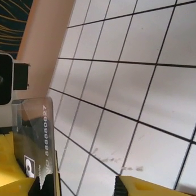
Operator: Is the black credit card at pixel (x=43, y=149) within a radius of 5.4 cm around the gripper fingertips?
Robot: yes
